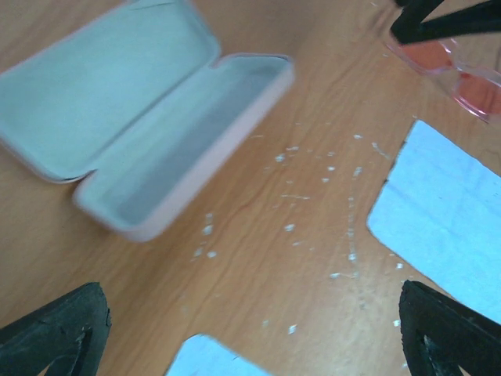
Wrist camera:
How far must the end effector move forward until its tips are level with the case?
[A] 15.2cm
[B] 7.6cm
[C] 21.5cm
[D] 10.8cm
[A] 15.2cm
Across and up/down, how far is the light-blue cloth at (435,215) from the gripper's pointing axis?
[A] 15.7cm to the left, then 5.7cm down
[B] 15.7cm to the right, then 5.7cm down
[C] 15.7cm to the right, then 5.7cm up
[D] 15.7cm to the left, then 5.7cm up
[B] 15.7cm to the right, then 5.7cm down
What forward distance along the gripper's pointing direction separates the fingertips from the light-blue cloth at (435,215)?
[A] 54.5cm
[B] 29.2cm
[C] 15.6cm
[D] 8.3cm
[C] 15.6cm
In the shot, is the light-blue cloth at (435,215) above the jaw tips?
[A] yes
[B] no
[A] yes
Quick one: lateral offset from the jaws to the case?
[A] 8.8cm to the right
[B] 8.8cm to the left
[B] 8.8cm to the left
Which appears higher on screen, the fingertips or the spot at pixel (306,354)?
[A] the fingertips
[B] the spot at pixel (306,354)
[A] the fingertips
